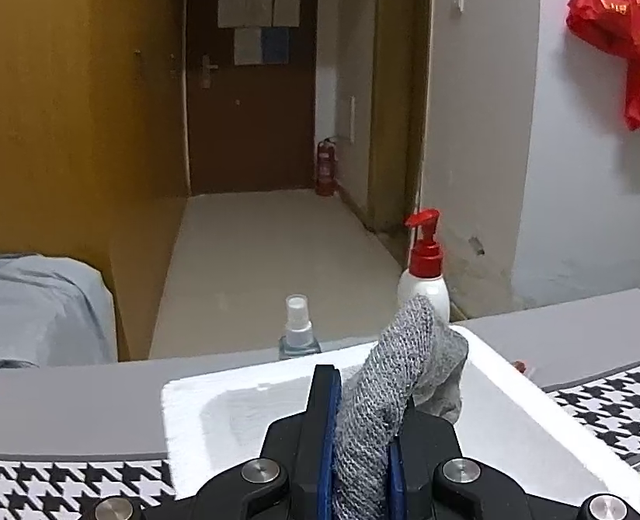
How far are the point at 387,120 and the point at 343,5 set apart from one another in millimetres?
1240

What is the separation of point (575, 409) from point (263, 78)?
11.879 feet

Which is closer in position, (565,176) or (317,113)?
(565,176)

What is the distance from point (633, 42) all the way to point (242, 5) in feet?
9.873

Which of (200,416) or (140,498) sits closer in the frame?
(200,416)

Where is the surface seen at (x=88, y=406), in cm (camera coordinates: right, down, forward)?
(-24.0, 15.0, 43.5)

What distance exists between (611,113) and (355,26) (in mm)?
2137

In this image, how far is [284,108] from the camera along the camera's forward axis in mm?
3720

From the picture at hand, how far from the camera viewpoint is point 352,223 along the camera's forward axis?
324.3cm

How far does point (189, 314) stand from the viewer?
6.950ft

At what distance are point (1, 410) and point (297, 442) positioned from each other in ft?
1.608

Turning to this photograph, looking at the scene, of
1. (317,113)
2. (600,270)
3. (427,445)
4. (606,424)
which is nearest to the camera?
(427,445)

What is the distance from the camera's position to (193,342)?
1.922 meters

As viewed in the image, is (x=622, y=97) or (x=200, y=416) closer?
(x=200, y=416)

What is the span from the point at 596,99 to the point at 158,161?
202.1 centimetres

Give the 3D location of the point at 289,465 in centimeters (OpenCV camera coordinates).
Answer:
(-0.6, 3.8, 8.4)

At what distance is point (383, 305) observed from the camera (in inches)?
86.49

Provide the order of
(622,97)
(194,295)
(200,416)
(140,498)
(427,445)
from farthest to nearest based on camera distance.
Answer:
(194,295) > (622,97) > (140,498) > (200,416) > (427,445)

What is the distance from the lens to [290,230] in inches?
122.09

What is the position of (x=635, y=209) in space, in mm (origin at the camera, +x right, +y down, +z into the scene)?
(1170, -187, 1496)

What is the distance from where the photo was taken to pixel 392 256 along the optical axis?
273.0cm

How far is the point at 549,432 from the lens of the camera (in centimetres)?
19.2

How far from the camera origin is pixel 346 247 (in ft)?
9.353
